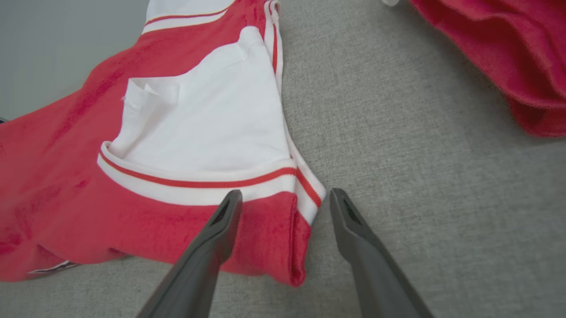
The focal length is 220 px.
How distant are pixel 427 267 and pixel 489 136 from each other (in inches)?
2.47

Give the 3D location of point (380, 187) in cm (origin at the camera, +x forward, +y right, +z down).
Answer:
(9.9, 4.5, 0.5)

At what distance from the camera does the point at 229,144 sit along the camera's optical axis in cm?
13.1

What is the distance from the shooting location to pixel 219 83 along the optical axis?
0.155m

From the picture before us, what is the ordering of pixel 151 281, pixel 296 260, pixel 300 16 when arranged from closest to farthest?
pixel 296 260 → pixel 151 281 → pixel 300 16

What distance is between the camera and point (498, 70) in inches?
2.87

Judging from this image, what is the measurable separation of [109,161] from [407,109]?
0.186 metres

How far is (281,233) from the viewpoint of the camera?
97 millimetres

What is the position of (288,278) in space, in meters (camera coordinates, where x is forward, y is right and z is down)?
(0.089, 0.002, 0.042)

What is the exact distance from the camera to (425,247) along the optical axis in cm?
8.6

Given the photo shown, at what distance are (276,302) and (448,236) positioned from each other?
7.6cm

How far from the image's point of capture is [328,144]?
0.114 metres

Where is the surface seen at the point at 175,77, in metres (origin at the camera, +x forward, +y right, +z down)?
(0.172, -0.085, -0.080)

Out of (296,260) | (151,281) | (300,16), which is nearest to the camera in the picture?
(296,260)

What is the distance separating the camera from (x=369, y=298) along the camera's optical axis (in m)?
0.064

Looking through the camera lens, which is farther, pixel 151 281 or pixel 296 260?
pixel 151 281

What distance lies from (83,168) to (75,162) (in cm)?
1.8

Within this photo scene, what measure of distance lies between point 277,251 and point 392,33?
141mm

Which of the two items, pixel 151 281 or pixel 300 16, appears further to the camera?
pixel 300 16

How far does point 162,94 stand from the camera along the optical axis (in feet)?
0.527

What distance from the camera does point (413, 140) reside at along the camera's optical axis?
0.101 meters

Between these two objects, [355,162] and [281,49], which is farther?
[281,49]

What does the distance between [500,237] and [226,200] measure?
0.109m
